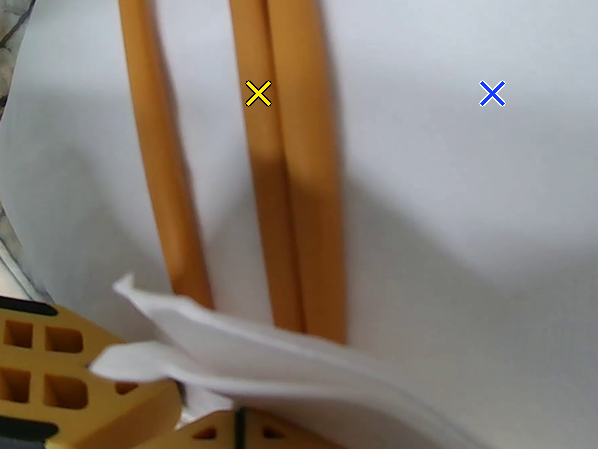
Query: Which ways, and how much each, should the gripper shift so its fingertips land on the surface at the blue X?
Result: Right 3.5 centimeters; up 6.8 centimeters; forward 0.1 centimeters.
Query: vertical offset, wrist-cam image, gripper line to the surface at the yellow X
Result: Up 6.0 centimeters.
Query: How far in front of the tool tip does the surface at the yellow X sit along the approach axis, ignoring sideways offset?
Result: 2.0 centimeters.
